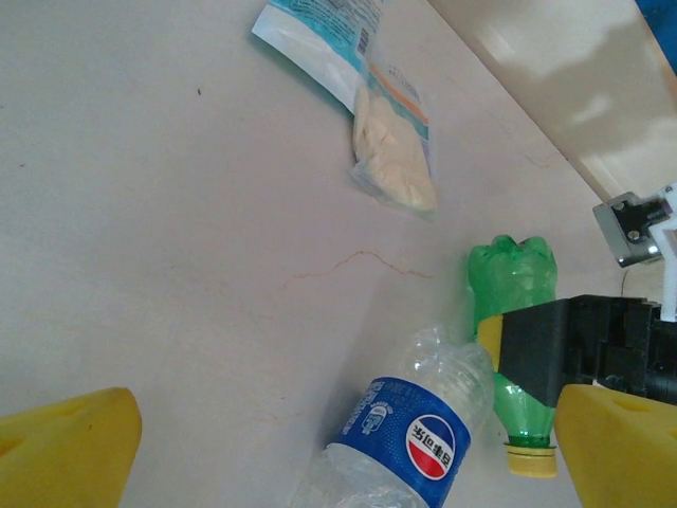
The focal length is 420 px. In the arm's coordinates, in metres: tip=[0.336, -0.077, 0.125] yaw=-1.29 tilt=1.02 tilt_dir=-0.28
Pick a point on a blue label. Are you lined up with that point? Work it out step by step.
Blue label: at (400, 425)
Where the gripper would land if lowered straight down: (174, 408)
Gap right in the image ≈ 0.083 m
Gap up in the image ≈ -0.007 m
Image right, in the arm's axes = (cos(yaw), sin(yaw)) = (cos(-1.29), sin(-1.29)) = (0.277, -0.961)
Image up, in the arm's axes = (-sin(yaw), cos(yaw)) = (0.961, 0.277)
Move = gap right * image right + gap up * image up = 0.083 * (0.277, -0.961) + (-0.007) * (0.961, 0.277) = (0.016, -0.082) m
Goal = tip + move = (0.336, -0.077) + (0.016, -0.082) = (0.352, -0.159) m
Distance to move = sqrt(0.016^2 + (-0.082)^2) = 0.084 m
Lined up (within 0.02 m)? 0.084 >= 0.02, so no
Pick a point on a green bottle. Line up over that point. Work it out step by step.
Green bottle: at (513, 275)
Where the gripper would land if lowered straight down: (174, 408)
Gap right in the image ≈ 0.202 m
Gap up in the image ≈ 0.084 m
Image right, in the arm's axes = (cos(yaw), sin(yaw)) = (cos(-1.29), sin(-1.29)) = (0.277, -0.961)
Image up, in the arm's axes = (-sin(yaw), cos(yaw)) = (0.961, 0.277)
Move = gap right * image right + gap up * image up = 0.202 * (0.277, -0.961) + 0.084 * (0.961, 0.277) = (0.137, -0.171) m
Goal = tip + move = (0.336, -0.077) + (0.137, -0.171) = (0.473, -0.248) m
Distance to move = sqrt(0.137^2 + (-0.171)^2) = 0.219 m
Lined up already (within 0.02 m)? 0.219 >= 0.02, so no
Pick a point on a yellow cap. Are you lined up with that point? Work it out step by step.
Yellow cap: at (534, 463)
Where the gripper would land if lowered straight down: (174, 408)
Gap right in the image ≈ 0.214 m
Gap up in the image ≈ -0.035 m
Image right, in the arm's axes = (cos(yaw), sin(yaw)) = (cos(-1.29), sin(-1.29)) = (0.277, -0.961)
Image up, in the arm's axes = (-sin(yaw), cos(yaw)) = (0.961, 0.277)
Move = gap right * image right + gap up * image up = 0.214 * (0.277, -0.961) + (-0.035) * (0.961, 0.277) = (0.026, -0.215) m
Goal = tip + move = (0.336, -0.077) + (0.026, -0.215) = (0.362, -0.292) m
Distance to move = sqrt(0.026^2 + (-0.215)^2) = 0.217 m
Lined up (within 0.02 m)? 0.217 >= 0.02, so no
